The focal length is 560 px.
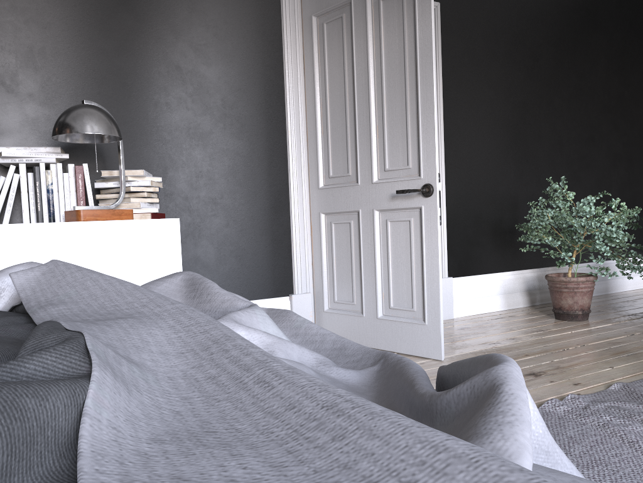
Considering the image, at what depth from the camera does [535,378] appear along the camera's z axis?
2.82m

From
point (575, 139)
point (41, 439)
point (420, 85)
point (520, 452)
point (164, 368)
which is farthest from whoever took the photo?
point (575, 139)

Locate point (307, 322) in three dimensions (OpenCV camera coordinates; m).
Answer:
(-0.03, 0.13, 1.05)

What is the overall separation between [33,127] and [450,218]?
3.07m

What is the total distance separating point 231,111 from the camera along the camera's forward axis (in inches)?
143

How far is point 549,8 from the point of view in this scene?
16.6ft

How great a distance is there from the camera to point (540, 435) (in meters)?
0.61

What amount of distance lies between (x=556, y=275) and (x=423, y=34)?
233 cm

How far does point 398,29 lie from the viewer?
3.30 meters

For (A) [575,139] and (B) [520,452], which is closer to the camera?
(B) [520,452]

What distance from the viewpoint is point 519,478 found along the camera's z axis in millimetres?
260

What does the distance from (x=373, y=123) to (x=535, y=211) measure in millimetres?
1714

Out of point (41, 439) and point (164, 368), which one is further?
point (164, 368)

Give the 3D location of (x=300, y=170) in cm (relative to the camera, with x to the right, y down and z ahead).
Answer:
(-15, -58, 389)

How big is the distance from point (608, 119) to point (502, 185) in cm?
160

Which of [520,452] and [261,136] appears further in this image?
[261,136]

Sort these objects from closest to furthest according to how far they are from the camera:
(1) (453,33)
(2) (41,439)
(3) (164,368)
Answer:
(2) (41,439) → (3) (164,368) → (1) (453,33)

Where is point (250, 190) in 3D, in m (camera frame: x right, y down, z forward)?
(-0.48, -0.41, 3.72)

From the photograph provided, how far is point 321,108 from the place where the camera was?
3.81 metres

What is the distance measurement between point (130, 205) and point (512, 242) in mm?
3345

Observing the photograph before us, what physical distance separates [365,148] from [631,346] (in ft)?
6.67

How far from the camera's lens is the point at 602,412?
2.25 metres

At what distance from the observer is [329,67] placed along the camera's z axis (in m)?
3.73
